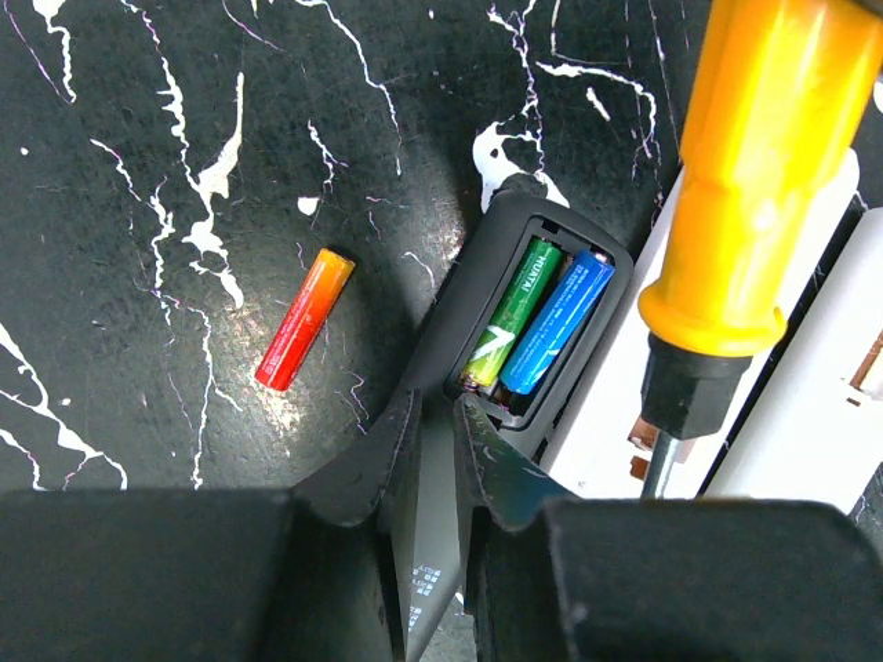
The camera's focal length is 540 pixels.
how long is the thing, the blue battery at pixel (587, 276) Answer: about 44 mm
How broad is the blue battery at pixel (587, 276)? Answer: about 10 mm
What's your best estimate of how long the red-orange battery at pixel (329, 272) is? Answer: about 43 mm
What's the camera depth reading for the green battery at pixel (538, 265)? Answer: about 145 mm
